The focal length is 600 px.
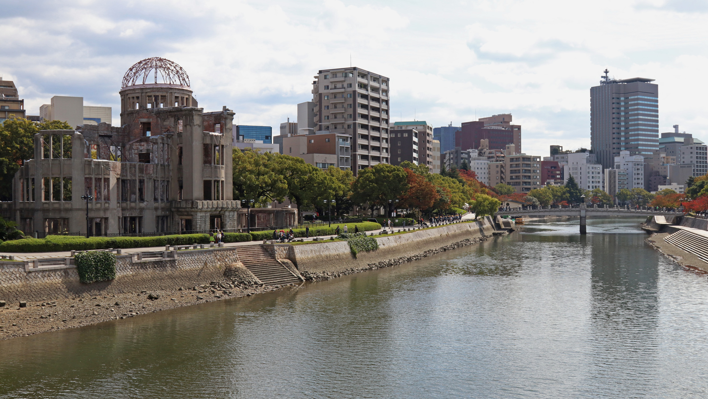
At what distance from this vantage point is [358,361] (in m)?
34.6

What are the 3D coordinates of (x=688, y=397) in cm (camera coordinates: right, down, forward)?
(1614, 956, 2894)

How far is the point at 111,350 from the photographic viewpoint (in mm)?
35656

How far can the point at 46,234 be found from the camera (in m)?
57.7

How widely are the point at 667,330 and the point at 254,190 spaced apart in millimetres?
51920

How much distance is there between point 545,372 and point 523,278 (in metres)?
34.6

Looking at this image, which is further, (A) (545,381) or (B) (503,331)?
(B) (503,331)

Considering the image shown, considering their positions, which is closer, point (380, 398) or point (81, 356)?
point (380, 398)

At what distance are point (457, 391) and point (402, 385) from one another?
2.81m

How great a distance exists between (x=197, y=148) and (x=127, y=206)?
988cm

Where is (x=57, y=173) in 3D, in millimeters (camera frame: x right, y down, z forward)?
(-28817, -2492, 58219)

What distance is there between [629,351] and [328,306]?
22526 millimetres

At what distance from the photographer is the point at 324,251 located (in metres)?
65.6

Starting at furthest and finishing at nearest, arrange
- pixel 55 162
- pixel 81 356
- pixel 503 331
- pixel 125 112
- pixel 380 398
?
pixel 125 112 > pixel 55 162 > pixel 503 331 > pixel 81 356 > pixel 380 398

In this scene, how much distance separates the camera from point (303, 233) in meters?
72.1

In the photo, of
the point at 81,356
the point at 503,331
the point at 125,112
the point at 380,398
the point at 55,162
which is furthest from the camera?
the point at 125,112

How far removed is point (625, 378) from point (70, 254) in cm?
3954

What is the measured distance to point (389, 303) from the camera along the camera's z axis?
167ft

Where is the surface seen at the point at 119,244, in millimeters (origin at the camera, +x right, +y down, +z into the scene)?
(-20757, 4016, 52906)

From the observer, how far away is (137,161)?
69.8 metres

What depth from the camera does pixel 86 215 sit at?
58.0 metres

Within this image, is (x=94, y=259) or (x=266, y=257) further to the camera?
(x=266, y=257)

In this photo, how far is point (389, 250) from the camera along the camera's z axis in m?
79.8
